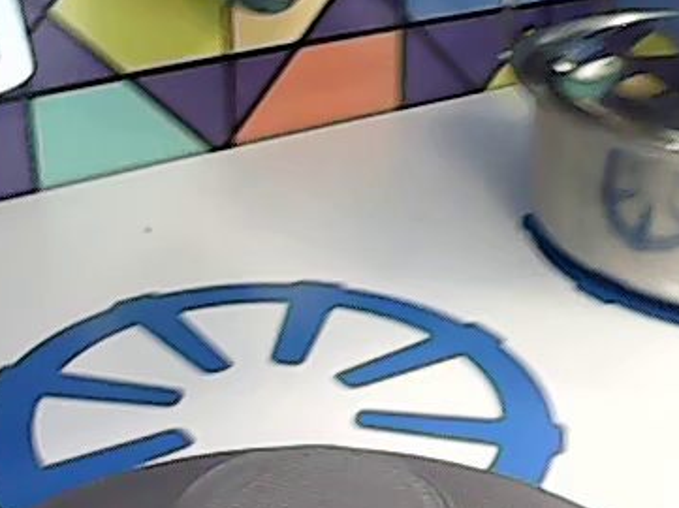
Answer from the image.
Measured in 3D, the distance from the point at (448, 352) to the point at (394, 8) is 13.9 centimetres.
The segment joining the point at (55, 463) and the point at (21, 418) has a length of 1.6 centimetres.
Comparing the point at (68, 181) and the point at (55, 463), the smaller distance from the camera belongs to the point at (55, 463).
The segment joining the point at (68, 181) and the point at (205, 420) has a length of 11.6 centimetres.
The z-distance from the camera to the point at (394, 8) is 33.1 centimetres.
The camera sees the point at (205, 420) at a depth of 20.1 centimetres.
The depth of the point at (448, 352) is 22.0 centimetres.
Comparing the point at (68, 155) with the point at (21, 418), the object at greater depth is the point at (68, 155).
